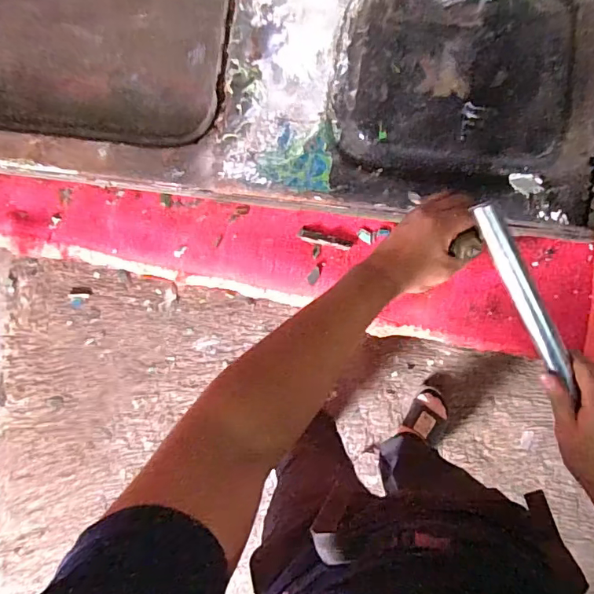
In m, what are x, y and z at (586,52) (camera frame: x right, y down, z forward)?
(0.343, -0.289, 0.529)

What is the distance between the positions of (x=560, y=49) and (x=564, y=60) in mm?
15

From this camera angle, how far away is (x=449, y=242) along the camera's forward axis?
18.02 inches

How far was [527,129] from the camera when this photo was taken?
0.551m

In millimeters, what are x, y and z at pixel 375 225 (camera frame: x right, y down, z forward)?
(112, -97, 650)

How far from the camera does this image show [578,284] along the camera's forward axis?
58.3 centimetres

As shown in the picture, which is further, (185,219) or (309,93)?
(185,219)

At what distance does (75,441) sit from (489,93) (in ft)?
4.539

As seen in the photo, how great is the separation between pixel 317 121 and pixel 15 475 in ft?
4.478

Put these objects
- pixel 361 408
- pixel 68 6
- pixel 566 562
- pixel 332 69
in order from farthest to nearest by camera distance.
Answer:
pixel 361 408, pixel 68 6, pixel 332 69, pixel 566 562

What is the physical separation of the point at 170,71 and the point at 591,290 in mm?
603

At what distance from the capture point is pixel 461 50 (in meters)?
0.568

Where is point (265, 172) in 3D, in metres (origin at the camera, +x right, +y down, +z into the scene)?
(-0.030, -0.154, 0.617)

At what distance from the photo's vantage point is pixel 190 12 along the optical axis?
655 millimetres

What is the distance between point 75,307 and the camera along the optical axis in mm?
1478

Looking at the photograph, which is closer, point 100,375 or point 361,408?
point 361,408

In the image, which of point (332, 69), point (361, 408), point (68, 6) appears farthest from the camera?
point (361, 408)

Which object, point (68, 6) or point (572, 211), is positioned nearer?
point (572, 211)

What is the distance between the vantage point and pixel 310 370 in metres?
0.427

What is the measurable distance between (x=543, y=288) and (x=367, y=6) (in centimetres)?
41.6

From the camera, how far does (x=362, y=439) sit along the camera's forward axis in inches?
51.28

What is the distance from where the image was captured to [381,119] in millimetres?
590

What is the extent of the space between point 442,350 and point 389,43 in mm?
860
